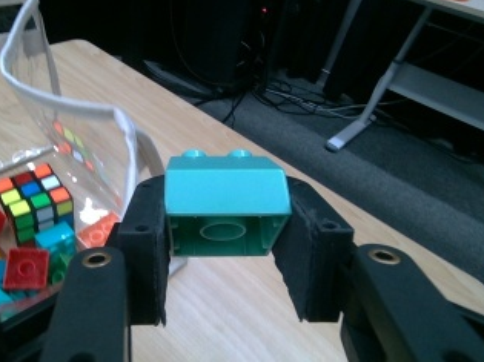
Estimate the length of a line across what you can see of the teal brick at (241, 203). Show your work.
Physical size ≈ 3.1 cm
Edges: (165, 203), (291, 203)
Size in pixels = 291 − 165 = 126 px
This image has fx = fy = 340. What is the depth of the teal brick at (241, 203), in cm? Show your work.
Distance from the camera = focal length × physical size / size in pixels = 340 × 3.1 / 126 = 8.4 cm
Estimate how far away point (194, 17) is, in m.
1.625
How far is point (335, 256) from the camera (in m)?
0.071
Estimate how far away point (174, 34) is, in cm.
172.7
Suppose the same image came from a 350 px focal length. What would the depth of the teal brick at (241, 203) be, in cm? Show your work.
Distance from the camera = focal length × physical size / size in pixels = 350 × 3.1 / 126 = 8.6 cm
